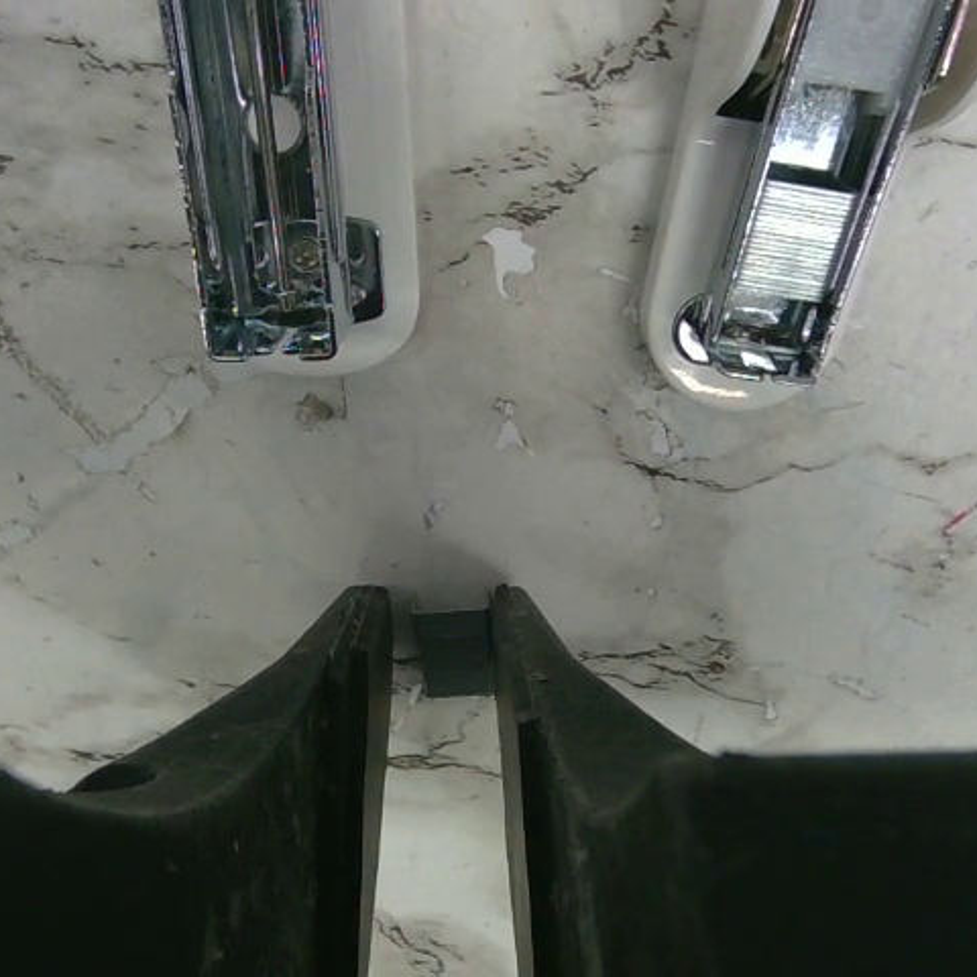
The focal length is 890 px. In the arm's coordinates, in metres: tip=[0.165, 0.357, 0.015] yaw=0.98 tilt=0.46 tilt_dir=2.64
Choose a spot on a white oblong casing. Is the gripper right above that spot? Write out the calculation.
White oblong casing: at (379, 51)
Where the gripper would land: (441, 599)
Offset right in the image ≈ -0.005 m
Offset up in the image ≈ 0.085 m
Image right, in the arm's axes = (cos(yaw), sin(yaw)) = (cos(0.98), sin(0.98)) = (0.557, 0.830)
Image up, in the arm's axes = (-sin(yaw), cos(yaw)) = (-0.830, 0.557)
Move = offset right · image right + offset up · image up = -0.005 · (0.557, 0.830) + 0.085 · (-0.830, 0.557) = (-0.073, 0.043) m
Target = tip + move = (0.165, 0.357) + (-0.073, 0.043) = (0.092, 0.400) m
Length of the move = √((-0.073)² + 0.043²) = 0.085 m
Lined up (within 0.02 m)? 0.085 ≥ 0.02, so no
